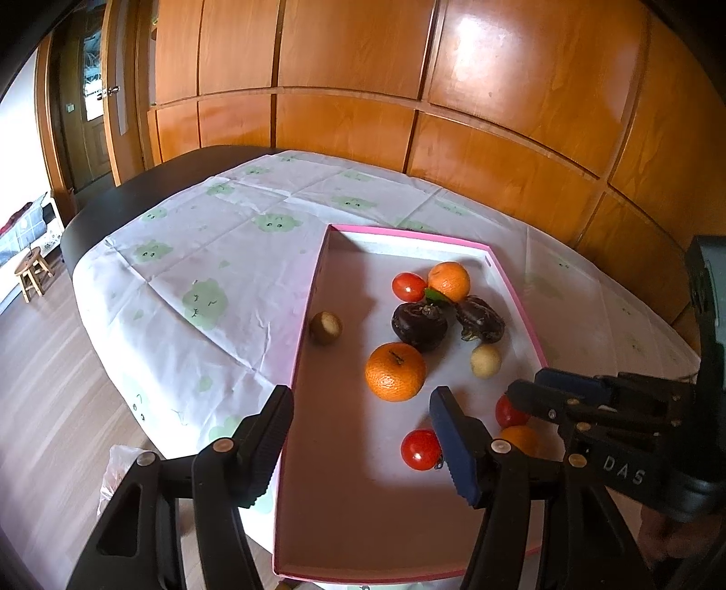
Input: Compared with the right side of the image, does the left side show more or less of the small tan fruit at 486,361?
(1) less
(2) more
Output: 1
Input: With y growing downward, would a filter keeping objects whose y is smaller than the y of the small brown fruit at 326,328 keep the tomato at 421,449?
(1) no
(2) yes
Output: 1
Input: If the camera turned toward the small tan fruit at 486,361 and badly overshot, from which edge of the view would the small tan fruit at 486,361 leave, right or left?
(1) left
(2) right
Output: 1
